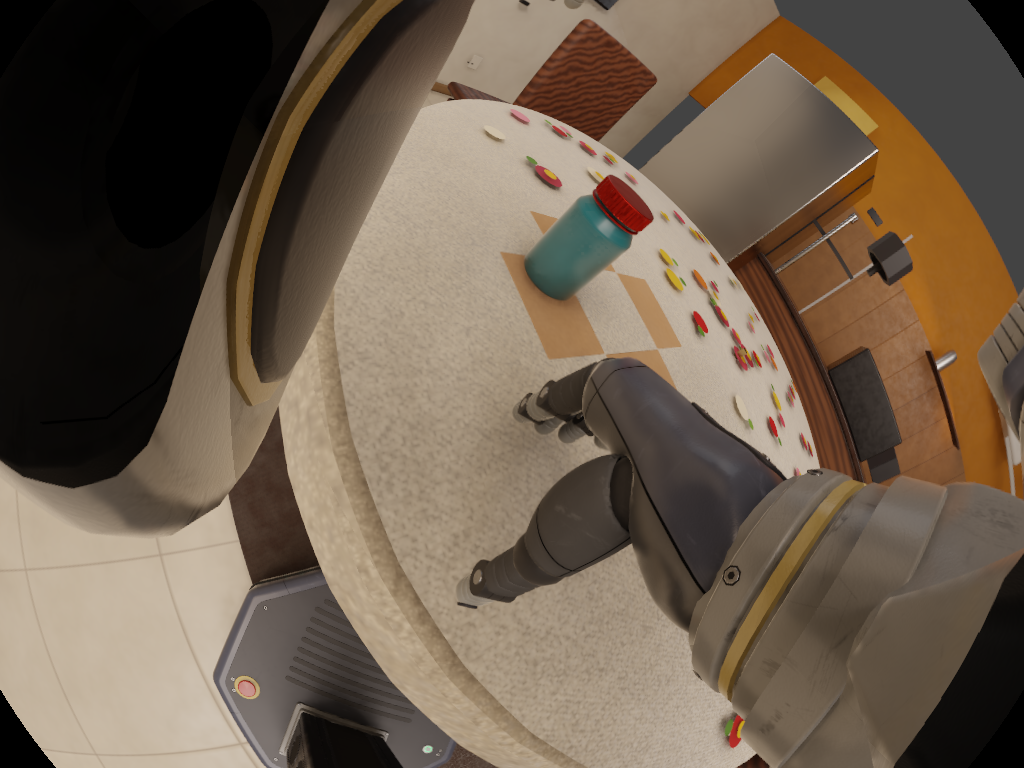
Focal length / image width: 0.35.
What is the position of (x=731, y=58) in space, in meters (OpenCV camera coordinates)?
(2.487, -3.688, 2.307)

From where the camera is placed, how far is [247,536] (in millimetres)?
629

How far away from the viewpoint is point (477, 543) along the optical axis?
211 millimetres

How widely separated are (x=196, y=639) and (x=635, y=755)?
0.907 m

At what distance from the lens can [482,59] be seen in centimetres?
210.7

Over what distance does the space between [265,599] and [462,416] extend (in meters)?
0.560

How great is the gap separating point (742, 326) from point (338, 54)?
112.4cm

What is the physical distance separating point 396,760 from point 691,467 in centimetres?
67.1

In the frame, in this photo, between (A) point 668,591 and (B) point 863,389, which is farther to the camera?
(B) point 863,389

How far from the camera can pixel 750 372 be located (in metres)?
0.737

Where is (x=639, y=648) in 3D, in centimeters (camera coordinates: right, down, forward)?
(10.9, 22.6, 23.6)

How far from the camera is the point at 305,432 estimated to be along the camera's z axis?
215 millimetres

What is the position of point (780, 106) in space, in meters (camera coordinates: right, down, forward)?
(1.624, -1.678, 1.265)

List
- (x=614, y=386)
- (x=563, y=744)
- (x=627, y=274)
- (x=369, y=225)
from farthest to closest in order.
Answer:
(x=627, y=274)
(x=369, y=225)
(x=563, y=744)
(x=614, y=386)

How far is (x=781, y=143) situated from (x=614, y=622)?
247.2 centimetres

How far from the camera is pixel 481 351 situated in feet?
0.930

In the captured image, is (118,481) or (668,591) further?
(668,591)

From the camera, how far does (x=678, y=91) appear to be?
283.6 centimetres

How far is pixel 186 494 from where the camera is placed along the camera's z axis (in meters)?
0.016

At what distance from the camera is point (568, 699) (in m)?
0.185

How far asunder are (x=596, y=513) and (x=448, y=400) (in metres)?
0.170

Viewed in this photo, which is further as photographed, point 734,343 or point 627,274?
point 734,343

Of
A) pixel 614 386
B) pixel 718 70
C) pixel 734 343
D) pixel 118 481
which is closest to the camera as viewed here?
pixel 118 481
